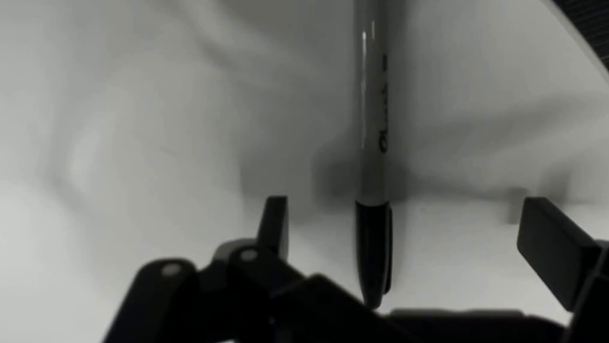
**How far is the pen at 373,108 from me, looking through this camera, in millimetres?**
143 millimetres

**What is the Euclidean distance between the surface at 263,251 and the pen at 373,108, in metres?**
0.059 metres

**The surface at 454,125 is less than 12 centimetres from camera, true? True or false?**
False

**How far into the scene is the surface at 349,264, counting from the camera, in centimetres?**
18.2 centimetres

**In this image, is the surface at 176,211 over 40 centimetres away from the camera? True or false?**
False

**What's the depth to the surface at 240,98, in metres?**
0.156 metres

